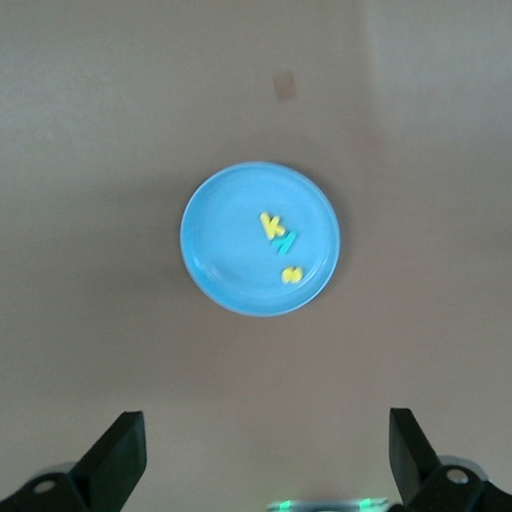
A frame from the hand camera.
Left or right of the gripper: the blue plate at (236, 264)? left
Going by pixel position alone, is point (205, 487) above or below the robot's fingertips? below
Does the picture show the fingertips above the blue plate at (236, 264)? no
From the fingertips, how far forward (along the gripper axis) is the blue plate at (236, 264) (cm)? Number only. 38.4
